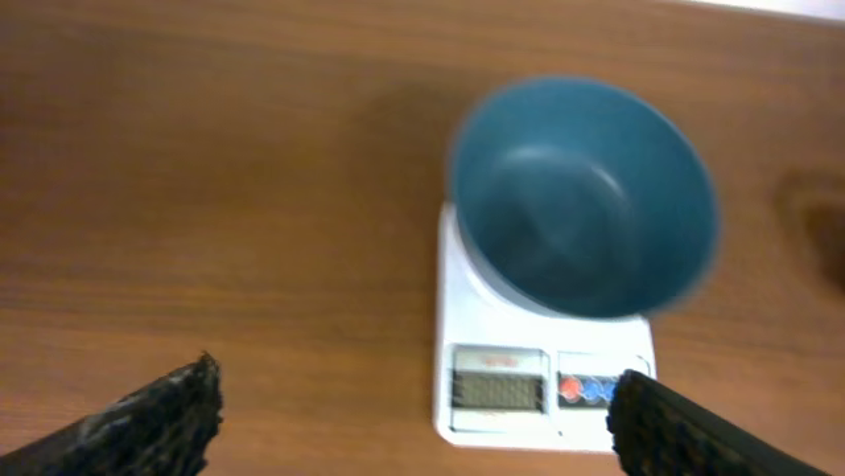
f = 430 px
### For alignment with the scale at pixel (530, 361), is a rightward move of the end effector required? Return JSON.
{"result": true}

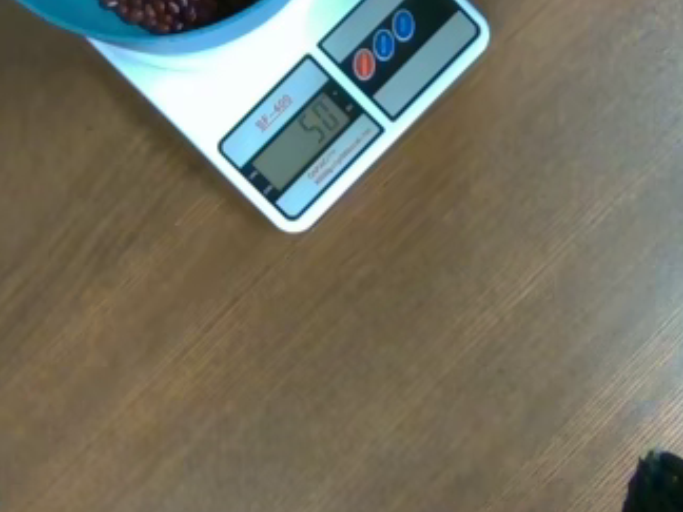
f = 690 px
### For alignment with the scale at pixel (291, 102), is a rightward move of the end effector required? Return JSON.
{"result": false}

